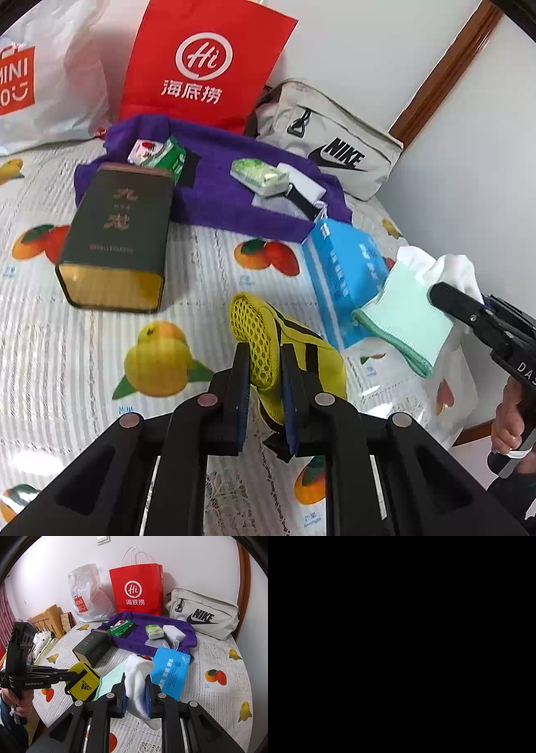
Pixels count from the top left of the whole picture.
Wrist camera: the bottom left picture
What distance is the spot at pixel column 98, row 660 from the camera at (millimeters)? approx. 317 mm
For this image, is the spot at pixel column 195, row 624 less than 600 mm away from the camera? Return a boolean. true
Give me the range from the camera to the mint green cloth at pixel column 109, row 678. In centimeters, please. approx. 14.5 cm
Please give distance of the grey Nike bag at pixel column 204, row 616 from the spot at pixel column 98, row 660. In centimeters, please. approx. 43.4 cm
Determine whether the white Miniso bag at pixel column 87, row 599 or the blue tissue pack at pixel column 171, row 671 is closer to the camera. the blue tissue pack
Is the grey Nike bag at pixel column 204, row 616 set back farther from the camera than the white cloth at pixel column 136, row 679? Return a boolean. true
